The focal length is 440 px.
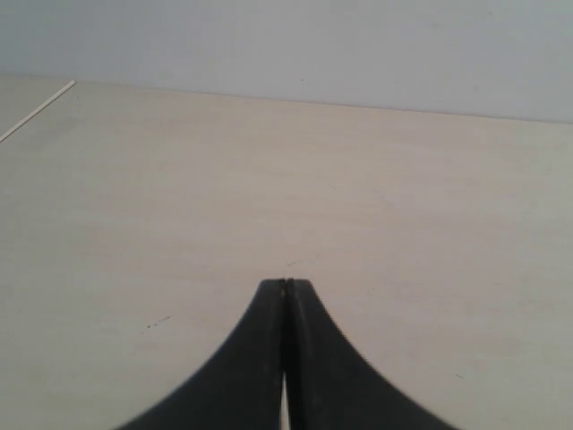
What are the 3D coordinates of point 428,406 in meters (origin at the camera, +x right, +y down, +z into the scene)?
(0.090, 0.132, 0.278)

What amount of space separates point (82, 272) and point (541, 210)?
1.436 feet

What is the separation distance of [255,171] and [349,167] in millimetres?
109

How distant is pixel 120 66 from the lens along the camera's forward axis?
0.662 metres

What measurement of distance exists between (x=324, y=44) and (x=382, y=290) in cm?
38.1

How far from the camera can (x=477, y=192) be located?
47.6 centimetres

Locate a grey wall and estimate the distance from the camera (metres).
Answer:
[358,45], 0.604 metres

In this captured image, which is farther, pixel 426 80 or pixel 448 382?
pixel 426 80

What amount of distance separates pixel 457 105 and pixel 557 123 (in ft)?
0.448

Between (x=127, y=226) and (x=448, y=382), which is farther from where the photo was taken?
(x=127, y=226)

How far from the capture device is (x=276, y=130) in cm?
58.1

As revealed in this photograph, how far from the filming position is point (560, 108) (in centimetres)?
62.8

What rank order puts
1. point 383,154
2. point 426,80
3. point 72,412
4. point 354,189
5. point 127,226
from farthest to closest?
point 426,80
point 383,154
point 354,189
point 127,226
point 72,412

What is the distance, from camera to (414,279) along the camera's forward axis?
367mm

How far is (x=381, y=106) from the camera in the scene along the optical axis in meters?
0.654

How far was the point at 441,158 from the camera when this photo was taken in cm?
53.5

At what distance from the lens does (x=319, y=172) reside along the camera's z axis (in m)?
0.500

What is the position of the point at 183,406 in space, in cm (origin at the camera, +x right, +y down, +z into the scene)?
(-1.4, 3.0, 6.3)
